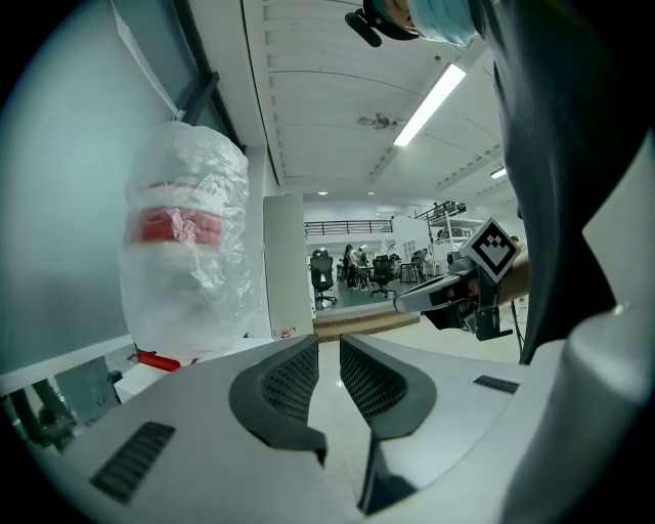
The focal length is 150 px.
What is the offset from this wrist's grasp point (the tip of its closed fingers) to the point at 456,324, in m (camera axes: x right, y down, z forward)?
(0.207, 0.054, 0.093)

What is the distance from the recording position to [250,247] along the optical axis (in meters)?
1.50

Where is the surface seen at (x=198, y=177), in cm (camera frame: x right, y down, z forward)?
(-22.6, -14.5, 20.1)

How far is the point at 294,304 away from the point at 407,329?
2.03 m

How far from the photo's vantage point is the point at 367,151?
7.769 feet

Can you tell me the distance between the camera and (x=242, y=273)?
275 millimetres

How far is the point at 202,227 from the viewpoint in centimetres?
20.7

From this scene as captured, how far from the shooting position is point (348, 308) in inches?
128.51

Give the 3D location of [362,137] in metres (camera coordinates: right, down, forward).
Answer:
(0.537, -1.925, 1.998)

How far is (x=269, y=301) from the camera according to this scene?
1.49 m

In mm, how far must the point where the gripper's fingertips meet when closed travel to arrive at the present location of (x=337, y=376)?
1685

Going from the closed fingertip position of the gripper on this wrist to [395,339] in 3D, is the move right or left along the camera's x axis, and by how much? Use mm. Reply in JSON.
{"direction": "right", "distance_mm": 1003}

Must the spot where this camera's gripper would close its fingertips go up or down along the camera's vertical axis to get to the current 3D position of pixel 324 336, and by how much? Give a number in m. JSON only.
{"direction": "down", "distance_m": 1.139}

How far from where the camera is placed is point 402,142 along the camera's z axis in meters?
1.67

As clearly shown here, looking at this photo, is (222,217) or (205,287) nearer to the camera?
(205,287)

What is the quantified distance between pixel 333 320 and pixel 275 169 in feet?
9.54

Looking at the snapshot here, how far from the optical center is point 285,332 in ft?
4.48

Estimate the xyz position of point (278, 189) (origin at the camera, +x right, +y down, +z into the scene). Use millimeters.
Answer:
(-1000, -1447, 2889)

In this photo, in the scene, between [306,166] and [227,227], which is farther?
[306,166]

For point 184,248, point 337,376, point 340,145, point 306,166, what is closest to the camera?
point 184,248

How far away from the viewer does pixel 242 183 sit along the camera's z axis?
306mm

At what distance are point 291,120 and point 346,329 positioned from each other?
3.22 m

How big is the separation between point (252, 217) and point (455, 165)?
4071 mm

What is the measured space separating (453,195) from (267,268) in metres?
5.26

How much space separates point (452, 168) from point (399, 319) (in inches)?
139.00

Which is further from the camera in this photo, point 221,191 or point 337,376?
point 337,376

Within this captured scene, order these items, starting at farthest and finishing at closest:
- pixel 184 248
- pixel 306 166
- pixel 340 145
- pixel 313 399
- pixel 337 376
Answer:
pixel 306 166, pixel 340 145, pixel 337 376, pixel 313 399, pixel 184 248
